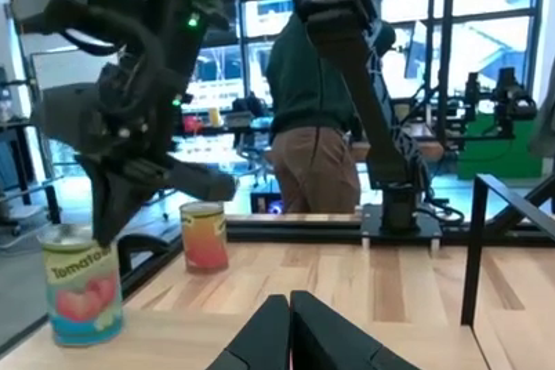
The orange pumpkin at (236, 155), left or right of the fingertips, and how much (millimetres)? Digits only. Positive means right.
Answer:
orange pumpkin not visible
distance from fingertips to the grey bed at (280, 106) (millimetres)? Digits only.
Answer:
grey bed not found
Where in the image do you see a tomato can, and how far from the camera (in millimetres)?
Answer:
(86, 287), 389 mm
